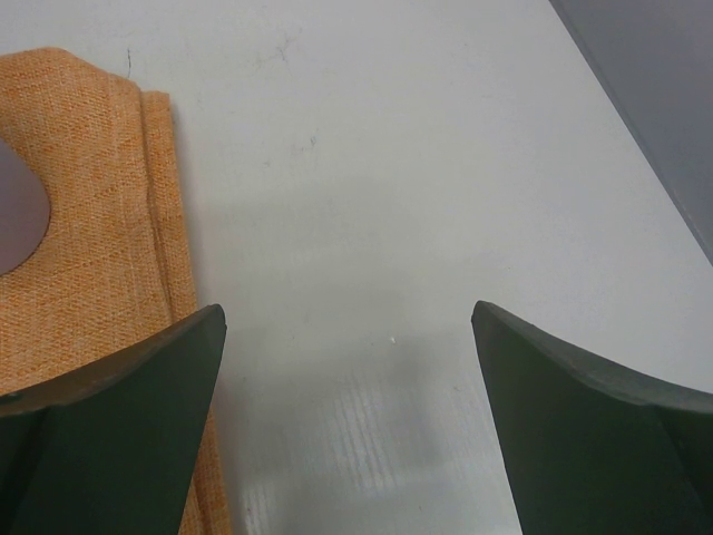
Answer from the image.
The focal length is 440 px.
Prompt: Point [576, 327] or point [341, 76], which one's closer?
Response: Point [576, 327] is closer.

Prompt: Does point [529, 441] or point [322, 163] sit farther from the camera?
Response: Point [322, 163].

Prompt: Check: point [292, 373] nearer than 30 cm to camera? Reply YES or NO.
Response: YES

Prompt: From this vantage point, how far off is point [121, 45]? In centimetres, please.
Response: Point [121, 45] sits about 24.9 cm away.

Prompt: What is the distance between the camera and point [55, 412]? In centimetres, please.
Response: Around 6.6 cm.

